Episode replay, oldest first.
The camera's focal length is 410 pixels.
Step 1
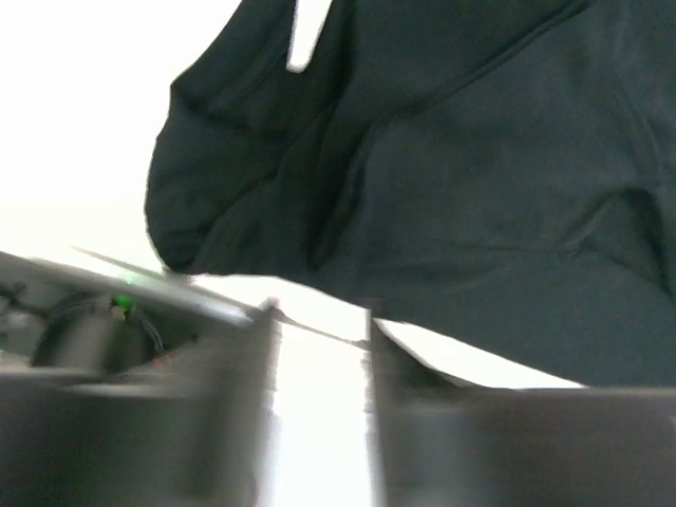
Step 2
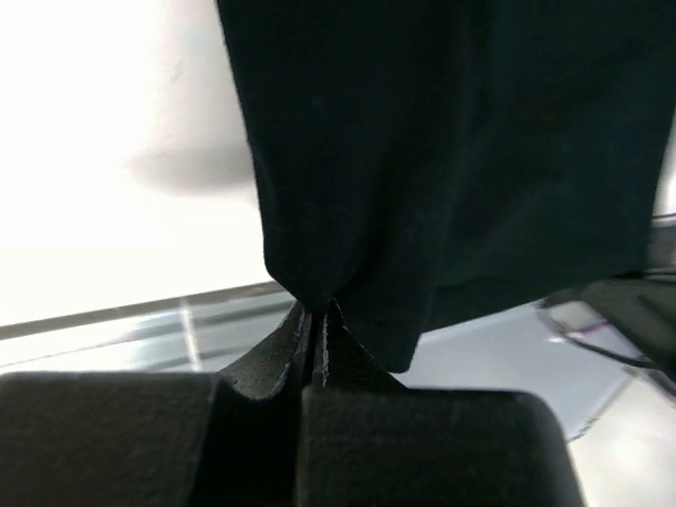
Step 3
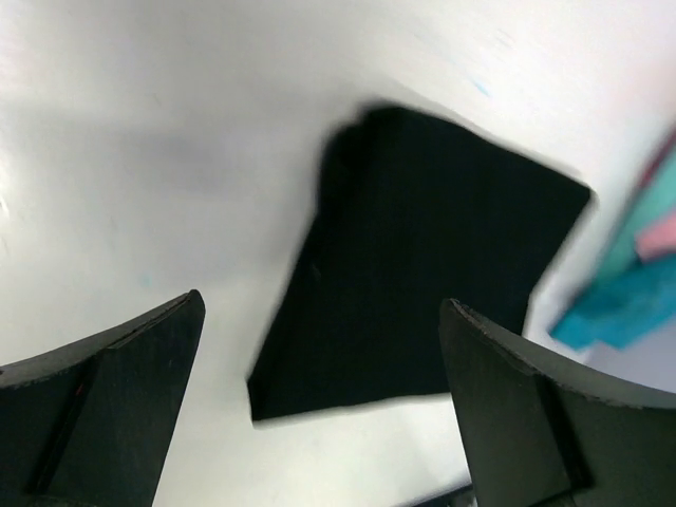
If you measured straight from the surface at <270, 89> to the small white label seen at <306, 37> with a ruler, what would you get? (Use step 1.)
roughly 0.030 m

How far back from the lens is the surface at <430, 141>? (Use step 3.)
About 0.269 m.

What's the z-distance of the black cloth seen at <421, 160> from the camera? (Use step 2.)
Close to 0.182 m.

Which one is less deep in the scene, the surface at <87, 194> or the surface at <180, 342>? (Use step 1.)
The surface at <87, 194>, it seems.

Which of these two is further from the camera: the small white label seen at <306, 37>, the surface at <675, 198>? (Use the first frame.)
The farther one is the surface at <675, 198>.

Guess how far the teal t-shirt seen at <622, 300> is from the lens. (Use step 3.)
0.502 m or so.

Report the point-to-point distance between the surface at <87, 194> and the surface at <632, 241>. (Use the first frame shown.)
My estimate is 0.386 m.

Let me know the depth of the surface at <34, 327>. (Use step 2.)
0.200 m from the camera.

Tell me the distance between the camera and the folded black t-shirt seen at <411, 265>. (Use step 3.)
The folded black t-shirt seen at <411, 265> sits about 0.318 m away.

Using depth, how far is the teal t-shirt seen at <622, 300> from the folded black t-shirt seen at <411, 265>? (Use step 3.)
That's roughly 0.349 m.

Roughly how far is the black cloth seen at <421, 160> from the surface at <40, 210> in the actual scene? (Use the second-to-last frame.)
That's roughly 0.163 m.

